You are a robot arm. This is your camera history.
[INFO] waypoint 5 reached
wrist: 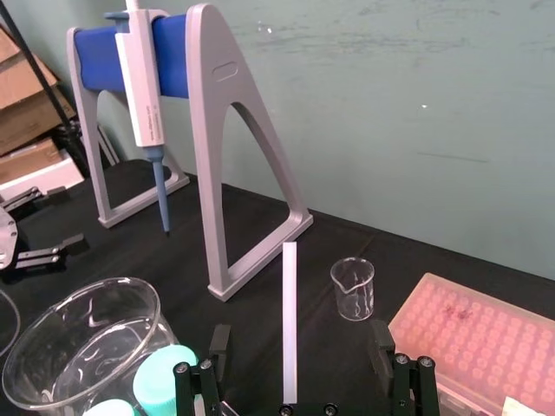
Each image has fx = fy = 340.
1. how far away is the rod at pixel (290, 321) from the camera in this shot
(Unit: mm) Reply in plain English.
The camera is 172 mm from the rod at pixel (290, 321).
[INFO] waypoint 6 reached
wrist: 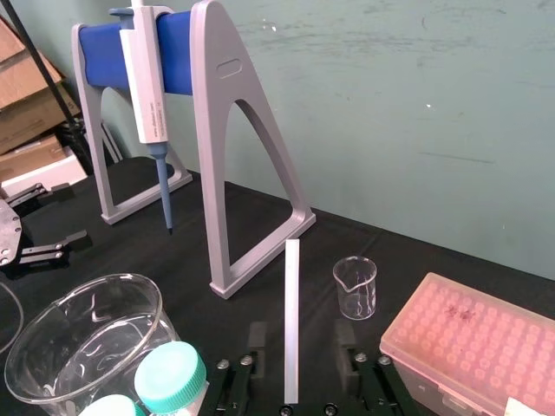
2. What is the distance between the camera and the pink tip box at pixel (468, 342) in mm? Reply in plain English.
235 mm, roughly.
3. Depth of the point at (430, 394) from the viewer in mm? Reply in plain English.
236 mm from the camera.
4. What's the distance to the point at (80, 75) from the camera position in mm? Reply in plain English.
It's 457 mm away.
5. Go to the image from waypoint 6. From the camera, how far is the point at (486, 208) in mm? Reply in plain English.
The point at (486, 208) sits about 599 mm away.
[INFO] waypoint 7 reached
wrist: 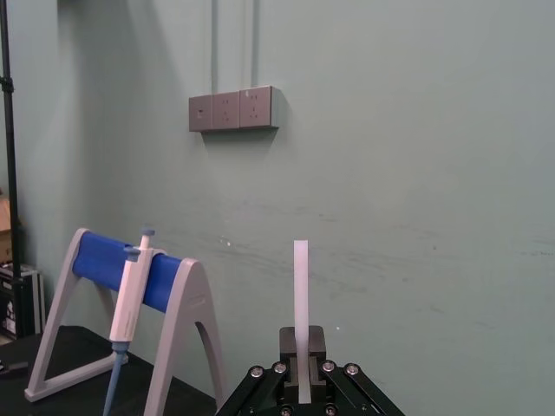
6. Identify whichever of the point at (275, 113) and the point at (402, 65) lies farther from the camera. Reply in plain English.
I think the point at (275, 113).
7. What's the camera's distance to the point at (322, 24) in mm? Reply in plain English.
It's roughly 696 mm from the lens.
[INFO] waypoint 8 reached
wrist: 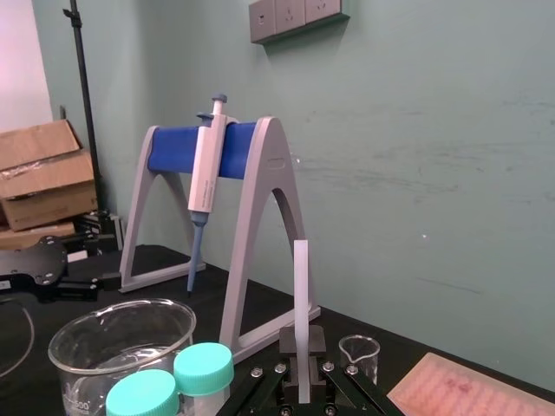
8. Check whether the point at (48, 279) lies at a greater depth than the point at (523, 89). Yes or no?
no
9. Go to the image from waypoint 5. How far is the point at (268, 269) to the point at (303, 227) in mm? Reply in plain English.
Best guess: 78 mm.
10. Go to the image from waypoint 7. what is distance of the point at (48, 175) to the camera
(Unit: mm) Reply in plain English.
It's about 1425 mm away.
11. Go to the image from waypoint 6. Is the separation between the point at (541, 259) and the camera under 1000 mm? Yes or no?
yes
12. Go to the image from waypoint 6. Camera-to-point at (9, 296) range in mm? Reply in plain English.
It's about 446 mm away.
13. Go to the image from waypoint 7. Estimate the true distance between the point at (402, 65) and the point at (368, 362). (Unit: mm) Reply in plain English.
Around 584 mm.
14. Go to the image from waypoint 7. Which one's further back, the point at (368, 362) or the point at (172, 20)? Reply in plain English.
The point at (172, 20) is further away.
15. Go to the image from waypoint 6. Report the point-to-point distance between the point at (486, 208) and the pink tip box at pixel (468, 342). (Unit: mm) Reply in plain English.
Straight line: 443 mm.
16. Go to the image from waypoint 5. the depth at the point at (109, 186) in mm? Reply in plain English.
I'd estimate 679 mm.
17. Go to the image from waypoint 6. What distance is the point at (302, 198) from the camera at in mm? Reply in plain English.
435 mm, roughly.
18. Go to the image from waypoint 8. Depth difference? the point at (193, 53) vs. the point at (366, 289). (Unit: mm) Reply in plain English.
Roughly 278 mm farther from the camera.
